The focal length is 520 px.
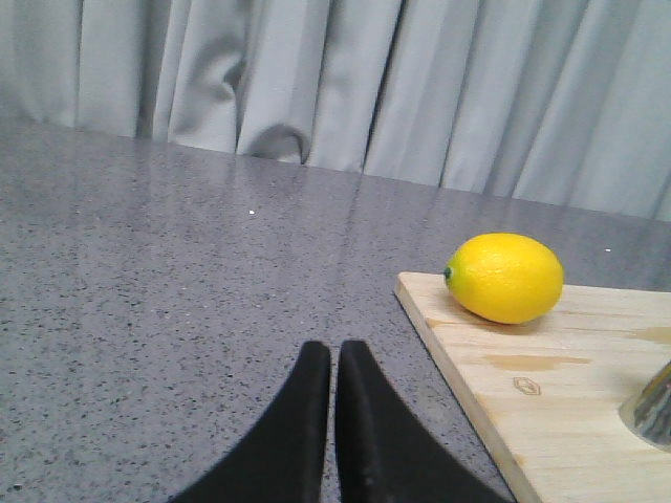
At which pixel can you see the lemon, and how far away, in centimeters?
(504, 276), 35.2 centimeters

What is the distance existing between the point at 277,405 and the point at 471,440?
0.24m

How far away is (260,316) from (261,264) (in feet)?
0.26

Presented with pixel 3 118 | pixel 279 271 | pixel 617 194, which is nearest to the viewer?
pixel 279 271

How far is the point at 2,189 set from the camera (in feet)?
1.53

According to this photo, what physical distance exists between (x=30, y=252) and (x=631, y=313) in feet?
1.59

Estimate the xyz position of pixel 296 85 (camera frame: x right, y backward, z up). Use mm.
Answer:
(-52, -667, 187)

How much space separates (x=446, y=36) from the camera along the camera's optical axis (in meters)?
0.67

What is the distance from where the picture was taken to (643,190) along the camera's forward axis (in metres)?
0.82

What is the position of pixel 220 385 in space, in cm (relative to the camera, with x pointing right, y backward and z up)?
(-6.5, -29.4, -8.7)

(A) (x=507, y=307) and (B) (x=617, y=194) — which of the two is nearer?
(A) (x=507, y=307)

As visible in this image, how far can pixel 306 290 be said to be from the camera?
1.345 ft

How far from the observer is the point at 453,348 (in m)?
0.34

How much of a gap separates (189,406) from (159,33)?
51.5 cm

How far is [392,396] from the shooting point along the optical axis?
0.09m

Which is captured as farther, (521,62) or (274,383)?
(521,62)

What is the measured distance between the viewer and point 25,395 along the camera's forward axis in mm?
260

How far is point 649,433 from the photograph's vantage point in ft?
0.96
